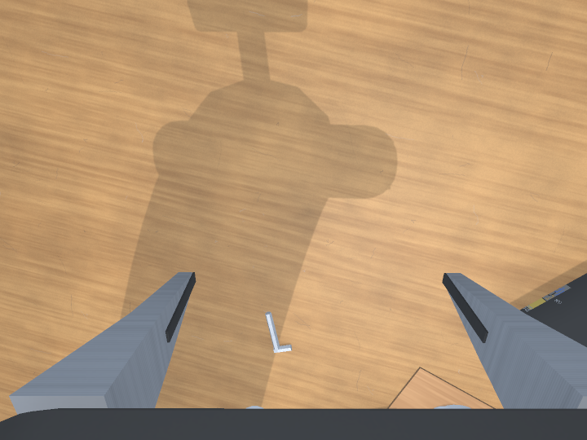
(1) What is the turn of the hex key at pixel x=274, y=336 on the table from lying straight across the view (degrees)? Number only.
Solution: 78
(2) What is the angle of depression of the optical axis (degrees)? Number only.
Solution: 75
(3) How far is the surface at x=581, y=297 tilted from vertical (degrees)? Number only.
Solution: 0
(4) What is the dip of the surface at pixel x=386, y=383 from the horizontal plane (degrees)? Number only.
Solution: 0
